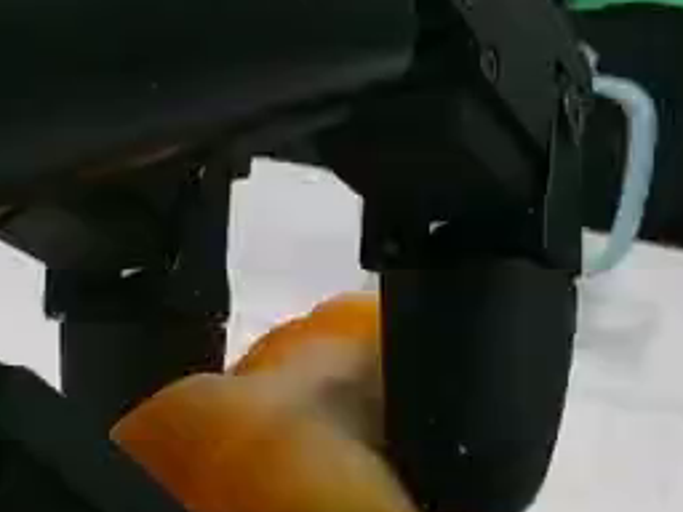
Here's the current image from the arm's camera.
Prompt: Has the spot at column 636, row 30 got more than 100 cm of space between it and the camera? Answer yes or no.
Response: no

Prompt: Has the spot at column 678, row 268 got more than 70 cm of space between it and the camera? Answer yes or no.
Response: no

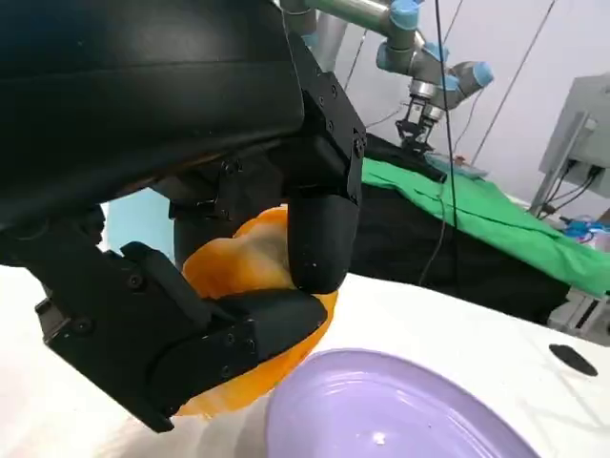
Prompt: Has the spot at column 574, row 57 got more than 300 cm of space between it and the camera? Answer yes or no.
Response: no

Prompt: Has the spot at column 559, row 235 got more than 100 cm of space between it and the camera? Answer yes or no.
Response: no

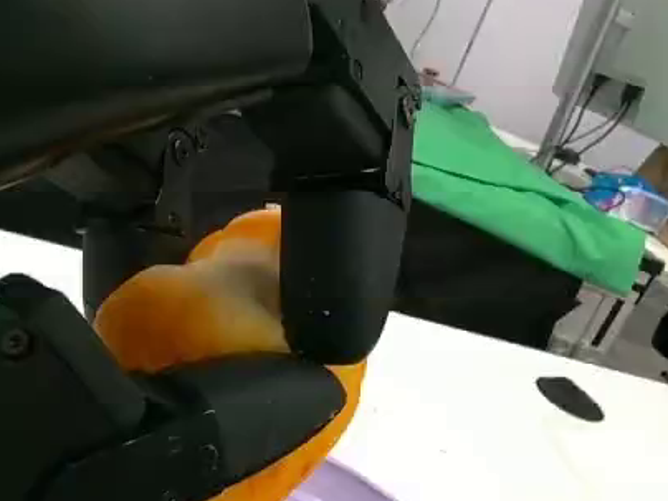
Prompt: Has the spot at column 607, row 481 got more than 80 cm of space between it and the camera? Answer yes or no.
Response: no

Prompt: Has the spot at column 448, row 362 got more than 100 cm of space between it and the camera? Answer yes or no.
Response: no

